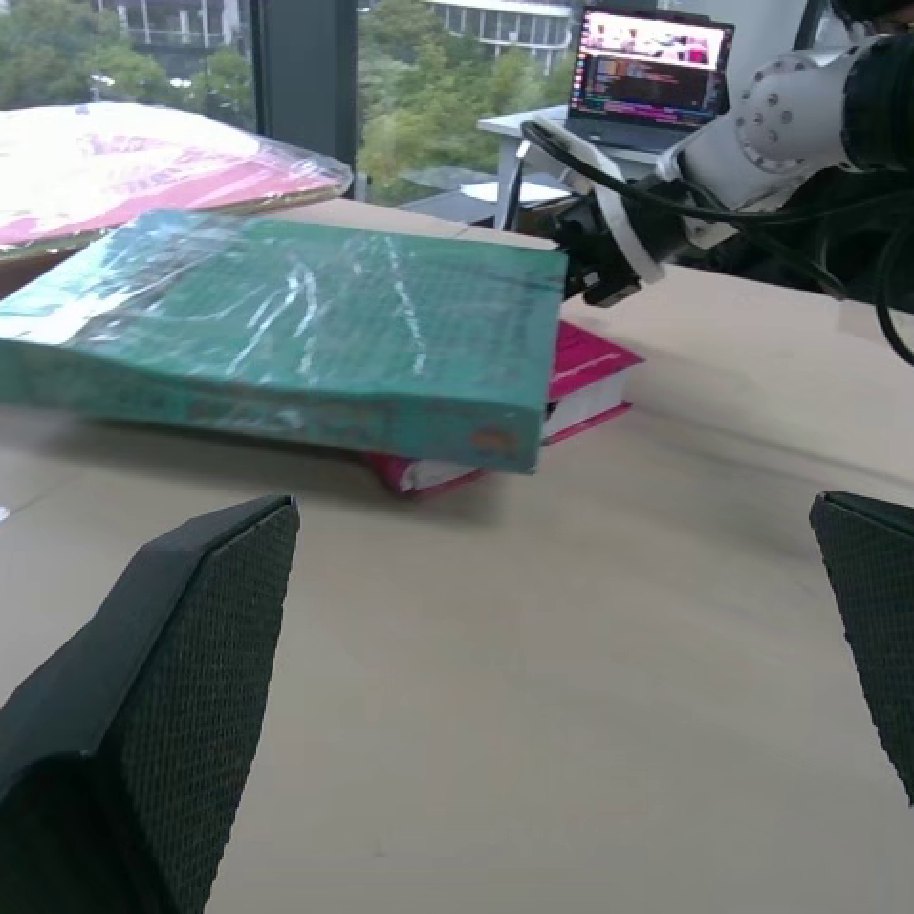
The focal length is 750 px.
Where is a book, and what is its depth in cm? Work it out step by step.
Pixel: (327, 335)
Edge pixels: (9, 296), (550, 364)
Apparent size = √((550 - 9)² + (364 - 296)²) = 545 px
Physical size ≈ 24.8 cm
Distance = focal length × physical size / apparent size = 750 × 24.8 / 545 = 34.1 cm
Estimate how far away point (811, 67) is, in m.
0.333
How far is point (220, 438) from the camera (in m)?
0.341
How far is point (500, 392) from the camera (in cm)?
30.0
